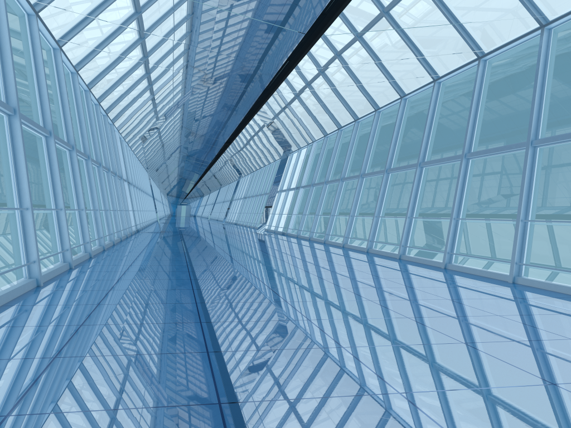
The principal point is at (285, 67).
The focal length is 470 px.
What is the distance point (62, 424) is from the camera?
85.4 inches

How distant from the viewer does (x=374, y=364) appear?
316 centimetres

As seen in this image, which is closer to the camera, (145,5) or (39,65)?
(145,5)

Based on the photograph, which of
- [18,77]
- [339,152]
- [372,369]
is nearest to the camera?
[372,369]

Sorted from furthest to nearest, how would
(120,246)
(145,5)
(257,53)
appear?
1. (120,246)
2. (257,53)
3. (145,5)

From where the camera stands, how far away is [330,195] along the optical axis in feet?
113

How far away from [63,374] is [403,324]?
2.91 metres

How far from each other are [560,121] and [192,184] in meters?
36.2

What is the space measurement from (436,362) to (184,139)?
57.8ft

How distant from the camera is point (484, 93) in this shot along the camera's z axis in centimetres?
4310

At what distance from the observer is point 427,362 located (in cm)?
323

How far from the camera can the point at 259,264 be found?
9.10 meters

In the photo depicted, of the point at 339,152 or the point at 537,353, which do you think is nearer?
the point at 537,353

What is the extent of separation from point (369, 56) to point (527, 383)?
253 inches

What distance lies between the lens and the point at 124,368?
2961mm

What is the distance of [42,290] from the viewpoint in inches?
226

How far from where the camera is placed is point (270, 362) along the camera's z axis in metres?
3.15

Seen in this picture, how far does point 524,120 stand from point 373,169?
59.5 feet

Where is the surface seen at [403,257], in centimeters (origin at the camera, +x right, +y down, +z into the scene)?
(275, 445, 1100)

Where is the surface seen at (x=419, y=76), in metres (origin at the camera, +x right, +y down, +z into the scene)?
(3.32, 0.24, 11.74)

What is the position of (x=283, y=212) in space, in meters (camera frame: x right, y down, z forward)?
(-0.10, 7.12, 23.08)

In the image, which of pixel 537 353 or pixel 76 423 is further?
pixel 537 353

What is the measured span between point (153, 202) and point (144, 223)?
3.23 ft
